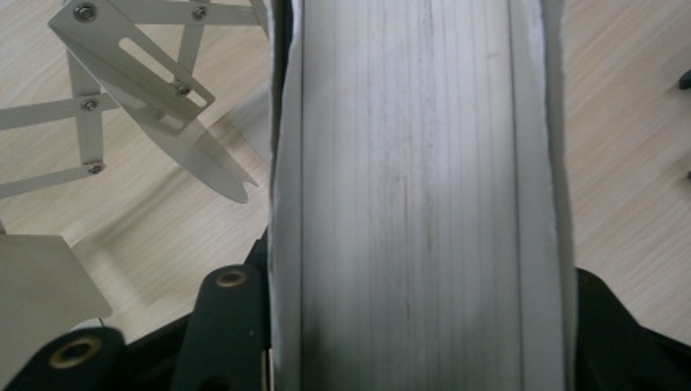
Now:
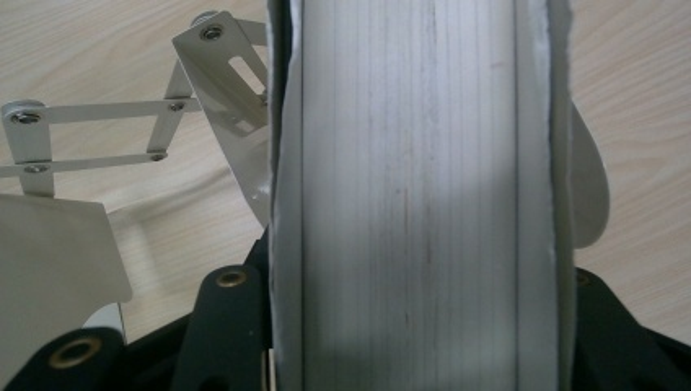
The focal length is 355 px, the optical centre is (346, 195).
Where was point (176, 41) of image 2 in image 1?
[53, 24]
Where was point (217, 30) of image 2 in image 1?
[89, 8]
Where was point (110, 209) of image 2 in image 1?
[72, 242]
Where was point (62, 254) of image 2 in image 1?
[23, 277]
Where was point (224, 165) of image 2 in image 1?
[168, 170]
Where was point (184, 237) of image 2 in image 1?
[150, 245]
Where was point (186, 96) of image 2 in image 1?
[96, 92]
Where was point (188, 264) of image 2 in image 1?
[160, 270]
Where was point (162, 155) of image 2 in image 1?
[100, 166]
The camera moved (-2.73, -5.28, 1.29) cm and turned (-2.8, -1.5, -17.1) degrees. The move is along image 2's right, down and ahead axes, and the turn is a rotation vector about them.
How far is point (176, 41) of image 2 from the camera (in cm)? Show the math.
Match in image 1: (53, 24)
Lens distortion: small
Without the rotation = (53, 24) rotated by (2.8, 1.5, 17.1) degrees = (125, -73)
Parallax in y = -73 - 41 = -114 px
Pixels from centre = -73 - 195 = -268 px
Depth = (focal length · move down - pixels from centre · move ahead) / parallax = (355 · (-5.28) - (-268) · 1.29) / (-114) = (-1874.4 - (-345.72)) / (-114) = -1528.68 / (-114) = 13.4 cm
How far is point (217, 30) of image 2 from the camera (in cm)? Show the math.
Match in image 1: (89, 8)
Lens distortion: small
Without the rotation = (89, 8) rotated by (2.8, 1.5, 17.1) degrees = (164, -79)
Parallax in y = -79 - 30 = -109 px
Pixels from centre = -79 - 195 = -274 px
Depth = (focal length · move down - pixels from centre · move ahead) / parallax = (355 · (-5.28) - (-274) · 1.29) / (-109) = (-1874.4 - (-353.46)) / (-109) = -1520.94 / (-109) = 14.0 cm
